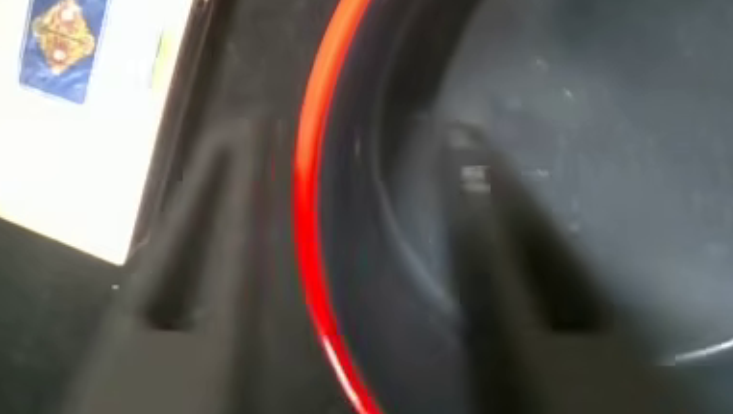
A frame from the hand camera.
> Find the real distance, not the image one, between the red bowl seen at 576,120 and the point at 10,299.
7.0in
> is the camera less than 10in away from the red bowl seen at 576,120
Yep
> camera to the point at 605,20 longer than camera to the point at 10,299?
Nope
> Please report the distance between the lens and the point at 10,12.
5.8in
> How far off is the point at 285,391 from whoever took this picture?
7.5in
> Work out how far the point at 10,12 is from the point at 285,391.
5.2in
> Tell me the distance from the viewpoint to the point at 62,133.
6.2in
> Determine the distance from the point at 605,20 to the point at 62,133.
5.5in
